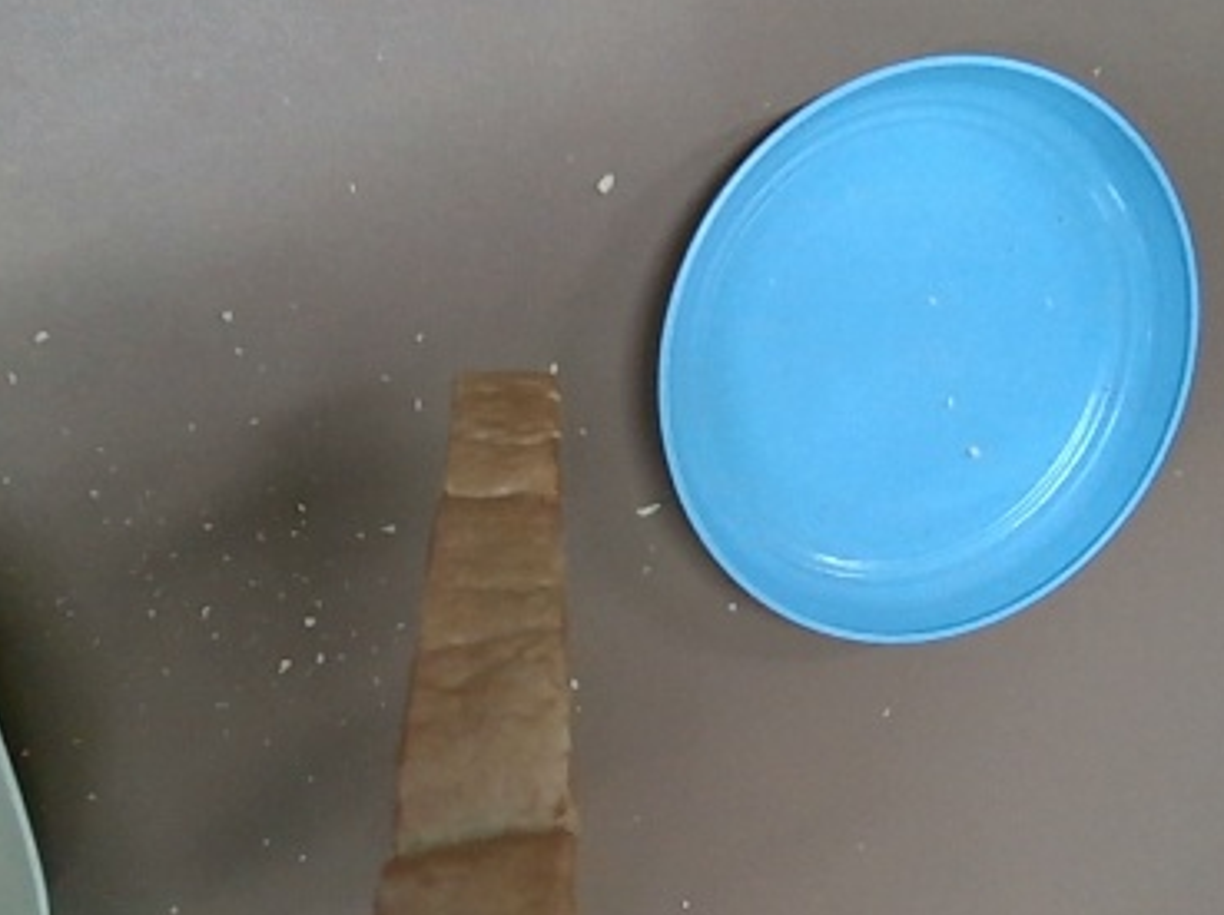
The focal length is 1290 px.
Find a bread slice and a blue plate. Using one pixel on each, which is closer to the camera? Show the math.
Bread slice: pixel (476, 893), depth ≈ 12.6 cm
Blue plate: pixel (927, 366), depth ≈ 44.7 cm
Compare the depths: 12.6 < 44.7
Closer: bread slice
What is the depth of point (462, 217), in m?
0.400
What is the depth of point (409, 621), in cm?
43.3
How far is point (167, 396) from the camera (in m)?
0.393
